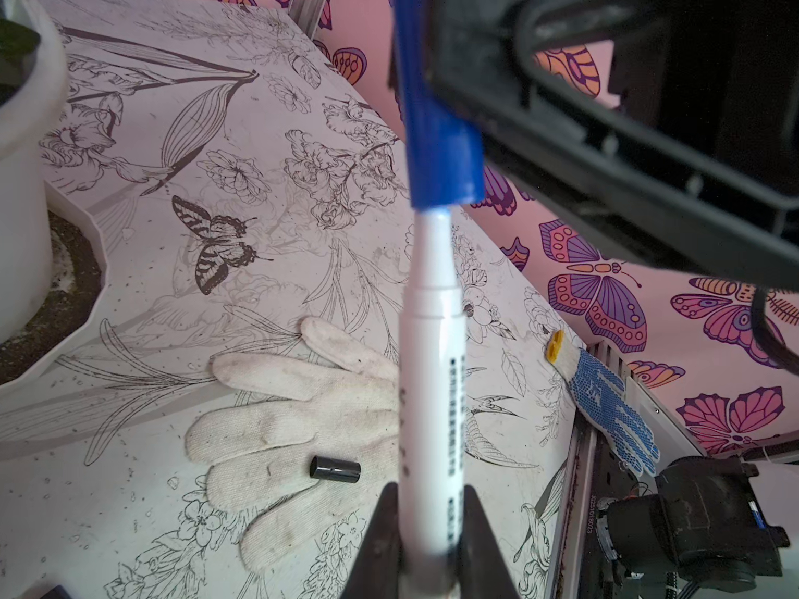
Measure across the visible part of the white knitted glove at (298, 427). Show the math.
Real size ≈ 12.7 cm
Edges: (257, 354), (348, 514)
Size in pixels = √((348 - 257)² + (514 - 354)²) = 184 px
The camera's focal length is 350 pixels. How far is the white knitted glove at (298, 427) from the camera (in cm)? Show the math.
Depth = focal length × real size / size in pixels = 350 × 12.7 / 184 = 24.2 cm
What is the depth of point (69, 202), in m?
0.232
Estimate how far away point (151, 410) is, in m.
0.218
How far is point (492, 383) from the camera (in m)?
0.409
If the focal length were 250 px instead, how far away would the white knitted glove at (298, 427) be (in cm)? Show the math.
Depth = focal length × real size / size in pixels = 250 × 12.7 / 184 = 17.3 cm
